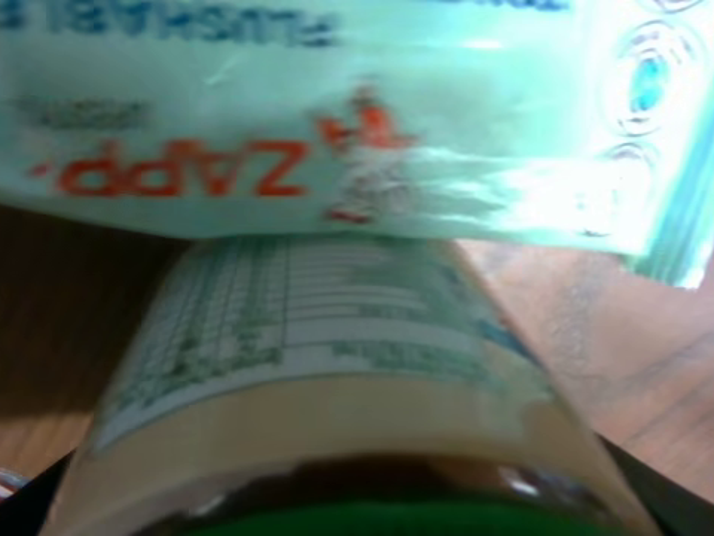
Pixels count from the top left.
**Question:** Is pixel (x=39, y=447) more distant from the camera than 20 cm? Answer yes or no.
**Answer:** No

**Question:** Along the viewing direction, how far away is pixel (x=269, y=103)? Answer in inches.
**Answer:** 2.1 in

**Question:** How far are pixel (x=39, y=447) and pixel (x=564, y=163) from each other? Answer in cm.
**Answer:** 11.8 cm

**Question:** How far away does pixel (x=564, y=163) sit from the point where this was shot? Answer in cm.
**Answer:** 6.8 cm

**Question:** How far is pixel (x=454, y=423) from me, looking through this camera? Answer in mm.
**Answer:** 53 mm

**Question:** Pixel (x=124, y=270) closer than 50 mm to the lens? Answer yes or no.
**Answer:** No

